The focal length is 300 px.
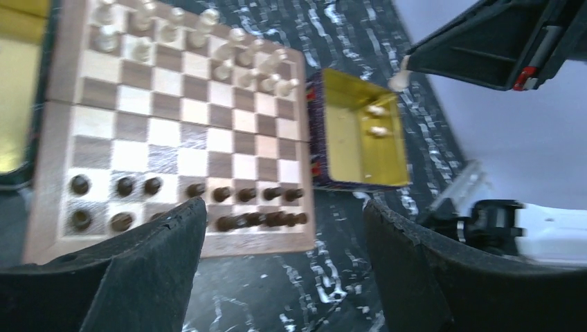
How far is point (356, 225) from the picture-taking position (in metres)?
0.47

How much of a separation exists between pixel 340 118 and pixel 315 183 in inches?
5.52

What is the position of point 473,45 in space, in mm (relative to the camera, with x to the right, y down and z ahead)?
(147, -98, 236)

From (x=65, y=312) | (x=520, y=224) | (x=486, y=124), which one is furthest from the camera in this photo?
(x=486, y=124)

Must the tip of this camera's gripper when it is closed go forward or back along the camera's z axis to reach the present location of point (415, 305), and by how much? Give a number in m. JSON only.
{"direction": "back", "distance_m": 0.062}

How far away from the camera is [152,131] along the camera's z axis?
303 mm

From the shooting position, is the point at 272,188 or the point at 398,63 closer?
the point at 272,188

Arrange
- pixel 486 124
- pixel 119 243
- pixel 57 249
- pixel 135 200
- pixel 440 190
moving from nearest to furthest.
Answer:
pixel 119 243 < pixel 57 249 < pixel 135 200 < pixel 440 190 < pixel 486 124

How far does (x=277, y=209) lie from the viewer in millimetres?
366

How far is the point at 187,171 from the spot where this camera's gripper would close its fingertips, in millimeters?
195

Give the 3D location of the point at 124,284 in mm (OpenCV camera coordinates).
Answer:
(-41, 29, 74)

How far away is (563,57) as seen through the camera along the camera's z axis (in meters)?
0.21

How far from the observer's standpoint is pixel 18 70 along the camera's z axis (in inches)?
10.66

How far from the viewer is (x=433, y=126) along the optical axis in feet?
2.19

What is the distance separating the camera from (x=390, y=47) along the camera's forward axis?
64.1cm

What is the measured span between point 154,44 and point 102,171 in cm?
15.1

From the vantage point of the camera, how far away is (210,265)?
1.084 feet

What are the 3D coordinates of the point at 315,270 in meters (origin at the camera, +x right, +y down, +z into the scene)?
(0.037, 0.138, 0.407)

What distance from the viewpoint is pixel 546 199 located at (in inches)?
26.55

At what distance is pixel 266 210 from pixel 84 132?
19.9cm

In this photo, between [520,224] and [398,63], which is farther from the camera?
[398,63]

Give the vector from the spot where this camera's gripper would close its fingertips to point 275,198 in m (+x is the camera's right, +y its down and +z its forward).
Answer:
(-0.012, 0.019, 0.217)

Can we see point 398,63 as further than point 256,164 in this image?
Yes

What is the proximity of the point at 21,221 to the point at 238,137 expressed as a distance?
21.4 centimetres

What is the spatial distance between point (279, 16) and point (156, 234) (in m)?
0.47

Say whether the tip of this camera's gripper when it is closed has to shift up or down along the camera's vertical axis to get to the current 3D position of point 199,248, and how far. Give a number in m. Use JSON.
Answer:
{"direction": "down", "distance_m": 0.019}

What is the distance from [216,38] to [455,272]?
1.243 ft
